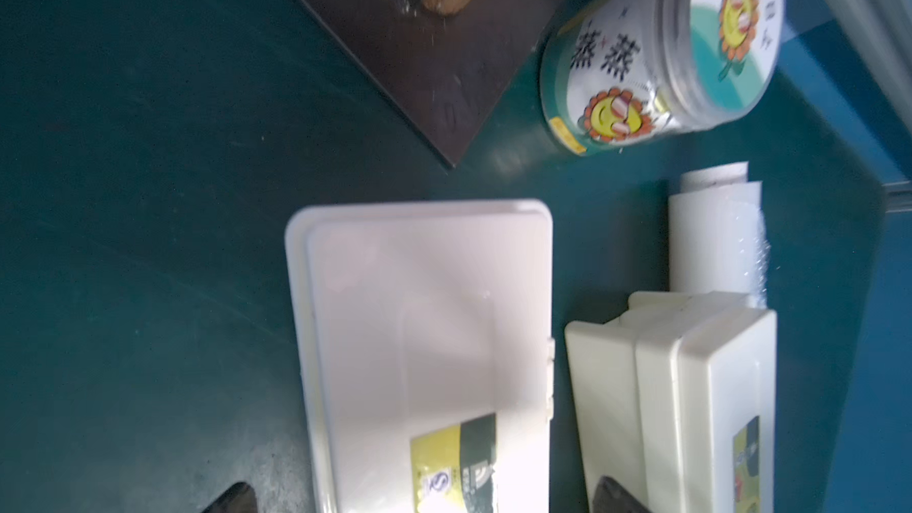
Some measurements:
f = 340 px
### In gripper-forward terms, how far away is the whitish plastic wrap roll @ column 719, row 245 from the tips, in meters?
0.162 m

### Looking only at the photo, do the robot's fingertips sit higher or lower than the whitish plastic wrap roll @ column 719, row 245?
lower

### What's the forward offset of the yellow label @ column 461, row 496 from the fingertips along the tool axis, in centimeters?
0.8 cm

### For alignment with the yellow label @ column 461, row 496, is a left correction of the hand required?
no

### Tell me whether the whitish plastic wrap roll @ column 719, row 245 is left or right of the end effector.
right

